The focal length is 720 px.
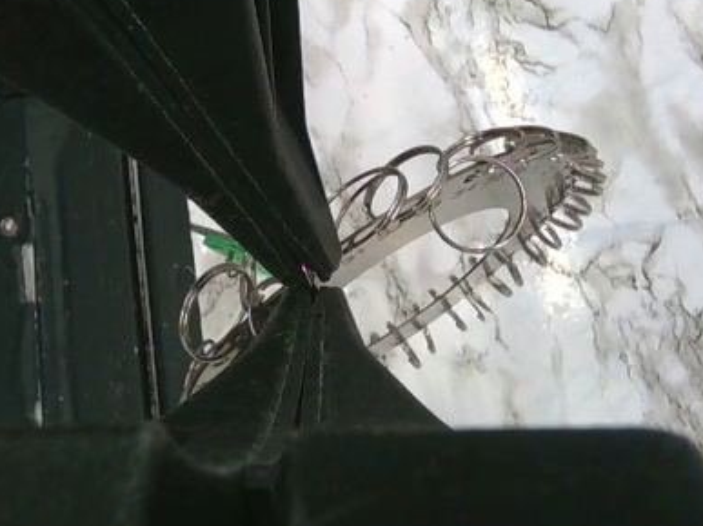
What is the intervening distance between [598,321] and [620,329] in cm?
1.1

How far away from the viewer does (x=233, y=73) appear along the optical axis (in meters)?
0.096

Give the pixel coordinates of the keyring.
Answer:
(485,189)

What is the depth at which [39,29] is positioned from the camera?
3.21 inches

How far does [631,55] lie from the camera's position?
377mm

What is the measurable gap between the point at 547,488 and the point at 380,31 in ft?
1.319

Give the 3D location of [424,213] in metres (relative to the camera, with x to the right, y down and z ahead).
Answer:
(0.017, -0.012, 0.172)

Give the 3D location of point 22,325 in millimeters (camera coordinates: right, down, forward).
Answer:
(-192, 36, 417)

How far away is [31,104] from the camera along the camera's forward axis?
0.443 metres

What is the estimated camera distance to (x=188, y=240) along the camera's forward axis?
41.1 cm

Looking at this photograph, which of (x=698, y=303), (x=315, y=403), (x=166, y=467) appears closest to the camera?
(x=166, y=467)

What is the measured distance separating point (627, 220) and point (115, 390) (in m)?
0.290

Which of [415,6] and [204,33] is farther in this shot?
[415,6]

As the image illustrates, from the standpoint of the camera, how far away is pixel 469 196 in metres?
0.177

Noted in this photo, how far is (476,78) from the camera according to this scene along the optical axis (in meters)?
0.392

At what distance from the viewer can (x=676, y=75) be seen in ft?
1.216

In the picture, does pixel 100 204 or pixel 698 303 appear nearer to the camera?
pixel 698 303
